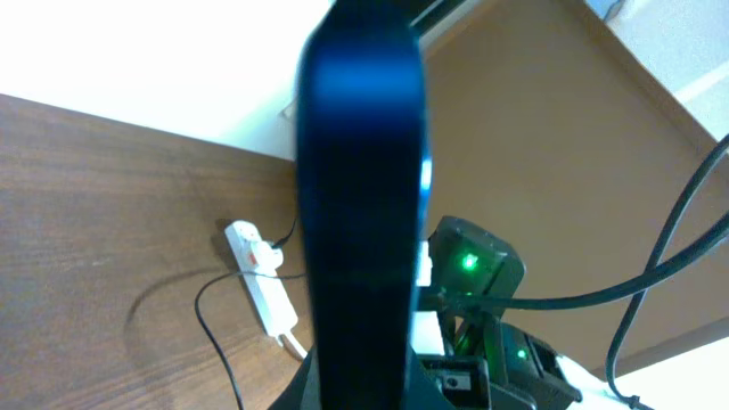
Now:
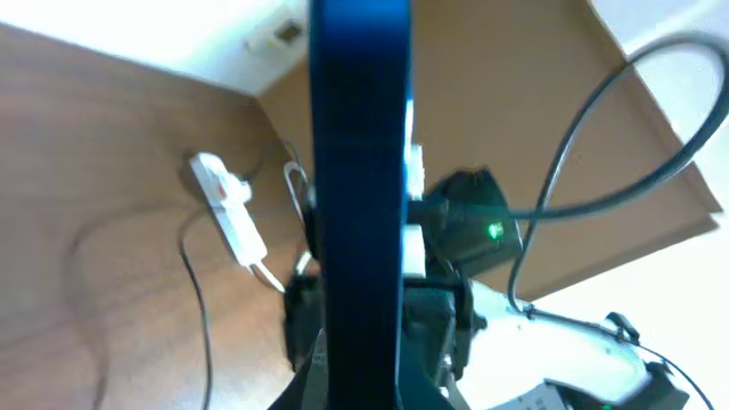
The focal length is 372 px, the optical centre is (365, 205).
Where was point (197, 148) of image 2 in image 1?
[232, 216]
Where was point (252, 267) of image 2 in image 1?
[281, 337]
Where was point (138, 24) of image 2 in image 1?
[183, 102]
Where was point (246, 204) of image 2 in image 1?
[278, 270]
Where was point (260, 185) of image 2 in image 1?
[292, 249]
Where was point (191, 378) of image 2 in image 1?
out of view
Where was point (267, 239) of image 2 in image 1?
[297, 306]
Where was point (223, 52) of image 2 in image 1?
[262, 124]
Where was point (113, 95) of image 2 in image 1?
[155, 167]
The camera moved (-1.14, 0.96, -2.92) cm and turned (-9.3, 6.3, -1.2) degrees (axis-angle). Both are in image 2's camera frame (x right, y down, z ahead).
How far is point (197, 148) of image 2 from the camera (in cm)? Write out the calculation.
In image 1: (232, 216)
Lens distortion: small
Corrected for the turn = (232, 216) rotated by (9.3, -6.3, 1.2) degrees = (183, 151)
Disparity in x = 183 - 197 = -14 px
Pixels from centre = 183 - 365 = -182 px
Depth = (focal length * move right - pixels from centre * move ahead) / disparity = (372 * (-1.14) - (-182) * (-2.92)) / (-14) = (-424.08 - 531.44) / (-14) = -955.52 / (-14) = 68.3 cm
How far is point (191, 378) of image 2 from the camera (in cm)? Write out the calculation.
In image 1: out of view, so can't triangulate
Estimated depth: about 44.3 cm
